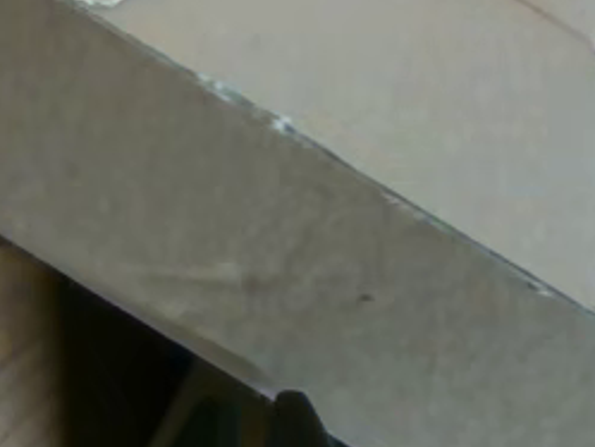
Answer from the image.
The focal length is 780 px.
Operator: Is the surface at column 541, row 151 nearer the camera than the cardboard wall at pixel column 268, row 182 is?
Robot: no
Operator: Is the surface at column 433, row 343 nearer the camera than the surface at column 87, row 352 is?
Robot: yes
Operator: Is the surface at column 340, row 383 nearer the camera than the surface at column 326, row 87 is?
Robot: yes
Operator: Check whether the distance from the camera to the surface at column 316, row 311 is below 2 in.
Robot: no
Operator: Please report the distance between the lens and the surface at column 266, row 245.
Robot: 3.3 in
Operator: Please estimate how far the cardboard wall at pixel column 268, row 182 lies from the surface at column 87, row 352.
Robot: 3.7 in
